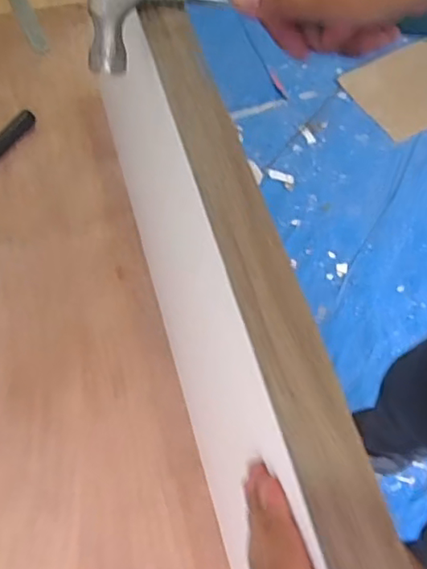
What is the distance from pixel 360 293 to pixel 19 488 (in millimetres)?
1059

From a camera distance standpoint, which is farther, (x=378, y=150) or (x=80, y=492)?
(x=378, y=150)

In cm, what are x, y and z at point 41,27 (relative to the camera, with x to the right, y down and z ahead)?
(-28.2, -41.9, 92.7)

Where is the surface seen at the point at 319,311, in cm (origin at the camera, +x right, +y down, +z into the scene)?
(25.6, 6.6, 138.9)

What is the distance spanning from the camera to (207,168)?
0.286 metres

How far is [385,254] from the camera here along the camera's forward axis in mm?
1503

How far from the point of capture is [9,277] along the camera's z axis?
2.250 feet

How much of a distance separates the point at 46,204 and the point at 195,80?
0.493m

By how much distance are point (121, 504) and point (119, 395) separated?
0.385 ft

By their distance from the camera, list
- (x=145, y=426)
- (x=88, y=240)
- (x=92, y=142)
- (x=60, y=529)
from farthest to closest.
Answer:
(x=92, y=142) > (x=88, y=240) > (x=145, y=426) > (x=60, y=529)

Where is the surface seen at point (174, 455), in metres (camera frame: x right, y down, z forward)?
(-0.043, 0.188, 0.613)

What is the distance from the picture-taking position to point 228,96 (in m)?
1.676

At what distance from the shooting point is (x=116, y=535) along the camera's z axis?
557 mm

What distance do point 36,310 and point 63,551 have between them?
0.277 metres

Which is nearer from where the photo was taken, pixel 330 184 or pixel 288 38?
pixel 288 38

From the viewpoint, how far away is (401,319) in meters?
1.407

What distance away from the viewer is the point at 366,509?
0.211 metres

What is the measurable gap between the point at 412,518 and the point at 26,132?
3.370 ft

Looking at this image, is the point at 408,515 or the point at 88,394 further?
the point at 408,515

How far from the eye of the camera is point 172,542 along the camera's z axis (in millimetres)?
566

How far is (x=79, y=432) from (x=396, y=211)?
1201 mm

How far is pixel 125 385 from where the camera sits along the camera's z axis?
2.090ft

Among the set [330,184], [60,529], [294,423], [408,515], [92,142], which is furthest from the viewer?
[330,184]
